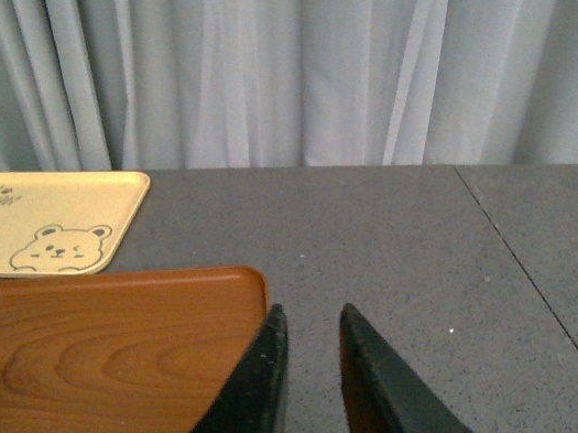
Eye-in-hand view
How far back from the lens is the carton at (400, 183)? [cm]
not in the image
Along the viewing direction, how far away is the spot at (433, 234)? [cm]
about 54.1 cm
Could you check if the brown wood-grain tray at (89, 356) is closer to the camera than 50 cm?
yes
